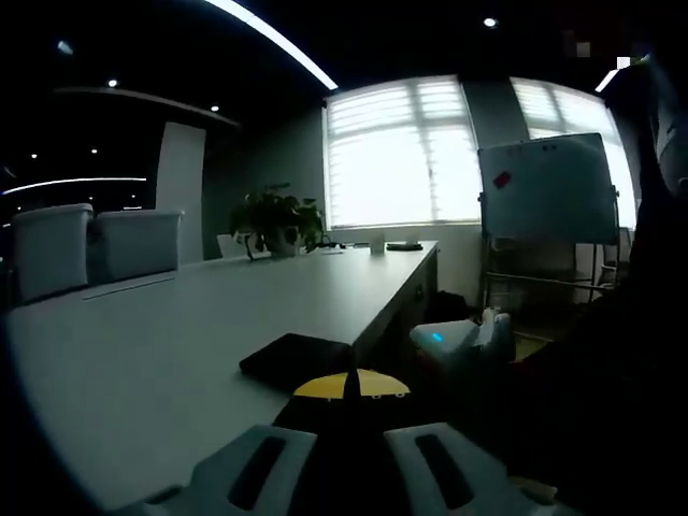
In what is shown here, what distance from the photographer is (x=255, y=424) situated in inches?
2.92

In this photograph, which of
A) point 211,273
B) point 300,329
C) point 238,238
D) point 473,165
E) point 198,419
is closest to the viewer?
point 198,419

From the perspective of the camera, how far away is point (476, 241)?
1926 millimetres

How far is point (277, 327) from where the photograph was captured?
194 mm

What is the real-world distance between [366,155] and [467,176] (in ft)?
3.674

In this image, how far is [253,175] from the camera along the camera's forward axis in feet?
9.772

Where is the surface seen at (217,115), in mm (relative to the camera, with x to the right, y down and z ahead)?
(-1867, -2044, 2298)

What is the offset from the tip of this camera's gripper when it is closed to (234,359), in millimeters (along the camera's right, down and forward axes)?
(-77, 17, 8)

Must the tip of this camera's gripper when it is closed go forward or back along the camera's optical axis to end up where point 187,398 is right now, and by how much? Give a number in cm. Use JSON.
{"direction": "back", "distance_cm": 4.4}

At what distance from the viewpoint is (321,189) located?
2581mm

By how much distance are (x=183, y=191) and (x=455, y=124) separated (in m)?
3.382

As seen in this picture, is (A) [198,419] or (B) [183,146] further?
(B) [183,146]

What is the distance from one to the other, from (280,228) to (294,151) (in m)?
2.260

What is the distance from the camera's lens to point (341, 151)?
2464mm

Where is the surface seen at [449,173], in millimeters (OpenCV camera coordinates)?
(990, -878, 2010)

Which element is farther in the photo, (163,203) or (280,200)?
(163,203)

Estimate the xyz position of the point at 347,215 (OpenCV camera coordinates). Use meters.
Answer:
(-0.035, -0.512, 2.516)

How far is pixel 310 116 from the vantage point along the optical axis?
8.334 feet

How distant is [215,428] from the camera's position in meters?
0.065

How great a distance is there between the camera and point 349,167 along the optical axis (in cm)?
244.3

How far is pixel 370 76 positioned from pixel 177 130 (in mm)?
2654

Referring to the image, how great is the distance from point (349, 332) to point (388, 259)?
467 millimetres

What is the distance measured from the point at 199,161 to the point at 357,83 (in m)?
2.402

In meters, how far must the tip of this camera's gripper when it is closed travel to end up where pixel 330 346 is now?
0.016

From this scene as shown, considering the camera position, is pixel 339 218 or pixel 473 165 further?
pixel 339 218

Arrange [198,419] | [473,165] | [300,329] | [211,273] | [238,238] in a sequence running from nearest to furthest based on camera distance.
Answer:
[198,419]
[300,329]
[211,273]
[238,238]
[473,165]

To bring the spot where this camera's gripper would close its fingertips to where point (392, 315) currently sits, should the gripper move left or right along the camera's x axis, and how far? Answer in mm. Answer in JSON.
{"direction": "right", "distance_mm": 55}
